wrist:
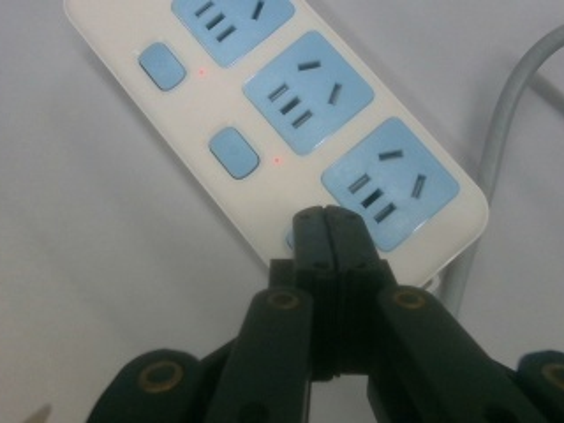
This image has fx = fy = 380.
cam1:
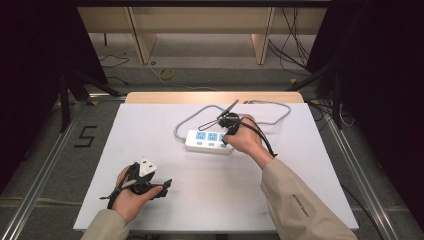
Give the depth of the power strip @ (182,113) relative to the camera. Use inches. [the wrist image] Depth: 5.3 inches.
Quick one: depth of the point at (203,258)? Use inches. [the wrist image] 6.2 inches from the camera.
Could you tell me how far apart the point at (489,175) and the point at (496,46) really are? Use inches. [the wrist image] It comes to 2.3 inches.
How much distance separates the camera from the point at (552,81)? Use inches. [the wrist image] Depth: 6.1 inches.
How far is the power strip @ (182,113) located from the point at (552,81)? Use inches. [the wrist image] It comes to 5.9 inches.
